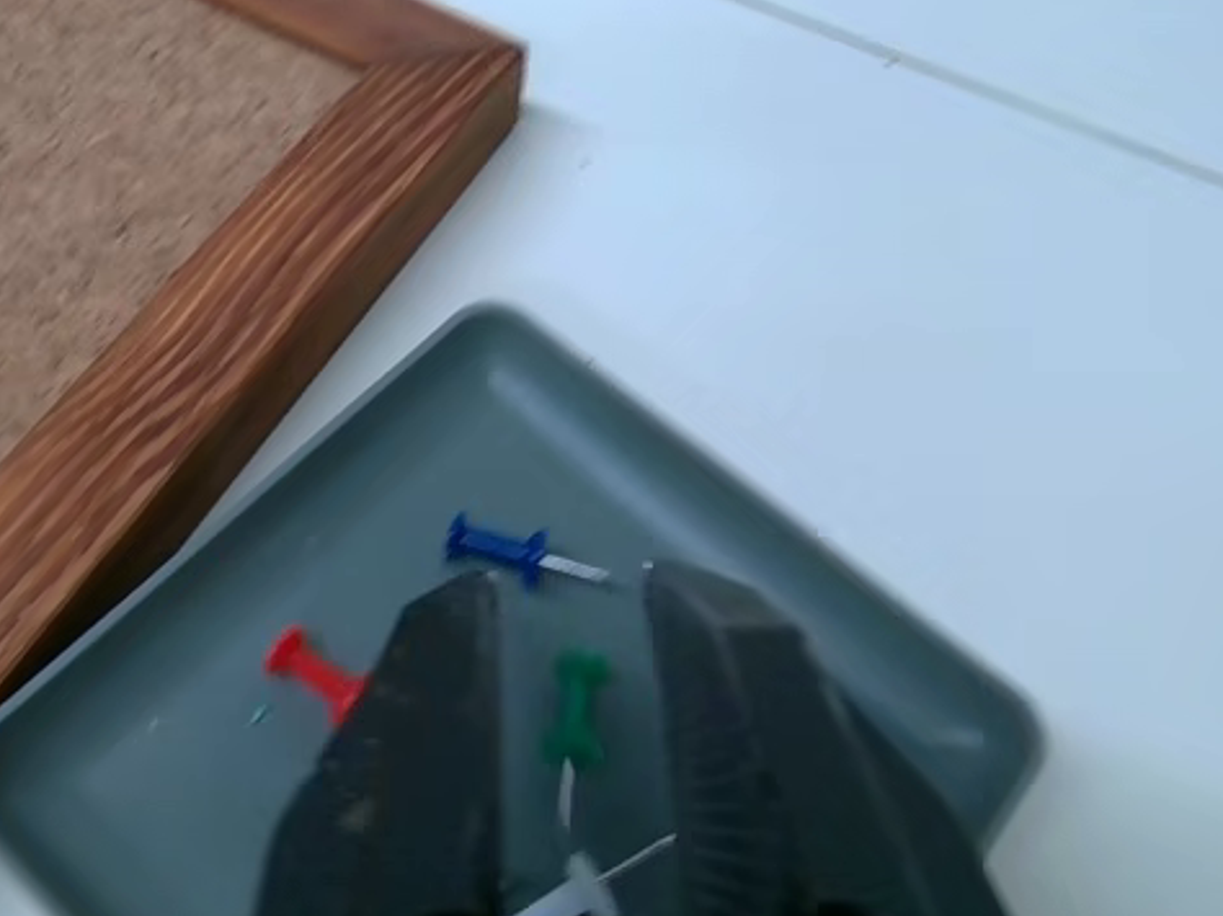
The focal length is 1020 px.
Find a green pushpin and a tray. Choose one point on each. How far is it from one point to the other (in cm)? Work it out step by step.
Green pushpin: pixel (571, 708), depth ~ 12.4 cm
Tray: pixel (824, 576), depth ~ 13.1 cm
Gap across the image ~ 3.7 cm
Depth gap = 13.1 - 12.4 = 0.7 cm
Total distance = sqrt(gap across the image**2 + depth gap**2) = sqrt(3.7**2 + 0.7**2) = 3.8 cm
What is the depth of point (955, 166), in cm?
17.7
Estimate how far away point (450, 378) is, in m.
0.142
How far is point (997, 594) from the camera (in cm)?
13.8
